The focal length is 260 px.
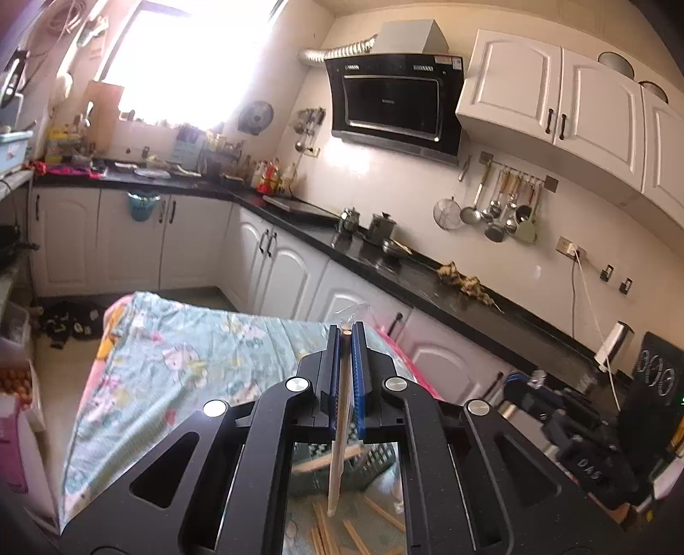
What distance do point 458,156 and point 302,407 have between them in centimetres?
142.2

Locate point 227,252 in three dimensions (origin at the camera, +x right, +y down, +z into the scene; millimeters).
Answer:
(-710, -120, 1535)

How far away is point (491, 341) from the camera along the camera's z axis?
660 mm

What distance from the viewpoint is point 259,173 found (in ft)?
5.893

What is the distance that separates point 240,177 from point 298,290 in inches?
46.55

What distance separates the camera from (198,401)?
37.1cm

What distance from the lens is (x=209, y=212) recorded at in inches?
54.09

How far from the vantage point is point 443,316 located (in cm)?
75.7

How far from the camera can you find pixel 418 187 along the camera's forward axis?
136.9cm

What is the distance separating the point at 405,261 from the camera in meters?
1.255

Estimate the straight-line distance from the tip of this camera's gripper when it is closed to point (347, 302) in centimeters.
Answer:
87.2

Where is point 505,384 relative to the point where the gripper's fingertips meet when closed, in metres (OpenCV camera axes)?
(0.116, 0.045, 0.017)

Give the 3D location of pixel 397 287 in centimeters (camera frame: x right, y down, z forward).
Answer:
(18.2, 5.2, 85.0)

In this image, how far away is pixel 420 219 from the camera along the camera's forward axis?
1.370 m

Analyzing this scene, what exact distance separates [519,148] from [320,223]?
109.4cm

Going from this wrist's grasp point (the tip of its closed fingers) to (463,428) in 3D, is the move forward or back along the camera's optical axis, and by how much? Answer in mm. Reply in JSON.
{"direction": "back", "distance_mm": 70}

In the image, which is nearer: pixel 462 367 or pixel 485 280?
pixel 462 367

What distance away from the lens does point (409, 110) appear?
1181 millimetres

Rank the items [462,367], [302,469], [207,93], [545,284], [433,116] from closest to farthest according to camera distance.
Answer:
[302,469] < [462,367] < [545,284] < [433,116] < [207,93]

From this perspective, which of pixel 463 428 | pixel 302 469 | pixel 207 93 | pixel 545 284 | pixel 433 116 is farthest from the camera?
pixel 207 93

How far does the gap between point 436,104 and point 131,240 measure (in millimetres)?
1711

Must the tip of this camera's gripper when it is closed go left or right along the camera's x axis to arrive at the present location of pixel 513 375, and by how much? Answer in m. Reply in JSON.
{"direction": "right", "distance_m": 0.123}

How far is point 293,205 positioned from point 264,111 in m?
1.023

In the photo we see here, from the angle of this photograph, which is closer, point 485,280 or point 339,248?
point 339,248

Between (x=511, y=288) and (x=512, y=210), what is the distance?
0.378 metres

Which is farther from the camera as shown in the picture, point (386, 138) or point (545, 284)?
point (386, 138)

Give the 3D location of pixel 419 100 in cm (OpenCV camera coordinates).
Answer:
(39.7, -88.1, 109.9)
